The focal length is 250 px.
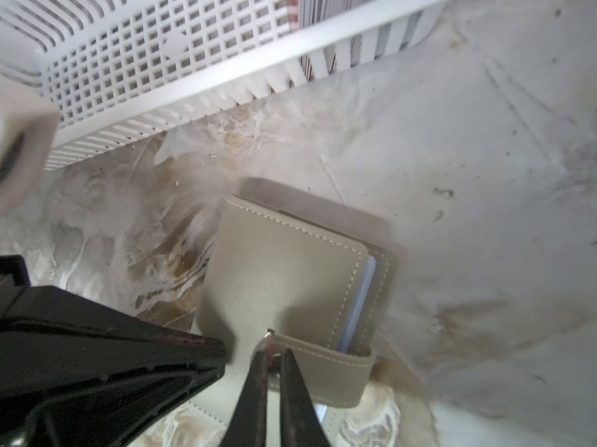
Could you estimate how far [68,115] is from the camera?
15.9cm

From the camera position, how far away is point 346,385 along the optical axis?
0.103 m

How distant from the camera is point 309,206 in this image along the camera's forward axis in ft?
0.406

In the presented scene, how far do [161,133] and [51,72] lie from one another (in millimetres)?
107

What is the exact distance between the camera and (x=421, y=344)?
0.374 feet

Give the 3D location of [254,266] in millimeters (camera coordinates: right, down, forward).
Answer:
(-21, 18, 114)

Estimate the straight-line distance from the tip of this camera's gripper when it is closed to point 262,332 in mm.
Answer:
19

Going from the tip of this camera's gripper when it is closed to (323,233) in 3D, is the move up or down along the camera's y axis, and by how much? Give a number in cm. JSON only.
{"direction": "up", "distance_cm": 4.6}

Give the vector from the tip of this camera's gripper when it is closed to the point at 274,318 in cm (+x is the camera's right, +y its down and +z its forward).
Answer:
(-0.2, -1.1, 1.6)

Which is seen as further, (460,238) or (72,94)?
(72,94)

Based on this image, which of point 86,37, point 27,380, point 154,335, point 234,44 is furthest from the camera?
point 86,37

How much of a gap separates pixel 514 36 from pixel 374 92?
51 mm

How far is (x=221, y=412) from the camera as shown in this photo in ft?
0.387

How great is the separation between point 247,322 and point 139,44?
16.5 cm

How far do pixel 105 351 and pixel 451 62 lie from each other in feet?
0.551

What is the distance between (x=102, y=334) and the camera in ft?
0.288

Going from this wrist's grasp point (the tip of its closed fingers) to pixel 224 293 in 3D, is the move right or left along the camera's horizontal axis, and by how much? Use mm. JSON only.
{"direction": "left", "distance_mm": 27}

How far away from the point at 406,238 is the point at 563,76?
0.250 feet

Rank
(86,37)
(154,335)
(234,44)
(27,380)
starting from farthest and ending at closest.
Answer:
(86,37), (234,44), (154,335), (27,380)

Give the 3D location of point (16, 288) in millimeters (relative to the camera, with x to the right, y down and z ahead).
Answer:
(-111, 24, 88)

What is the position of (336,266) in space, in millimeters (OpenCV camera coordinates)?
(15, 16, 105)

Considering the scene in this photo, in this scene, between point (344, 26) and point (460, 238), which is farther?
point (460, 238)

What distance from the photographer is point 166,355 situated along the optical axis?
0.307 feet

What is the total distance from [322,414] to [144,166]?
159 millimetres

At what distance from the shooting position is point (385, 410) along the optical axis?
118mm

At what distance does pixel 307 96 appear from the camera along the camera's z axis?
123 mm
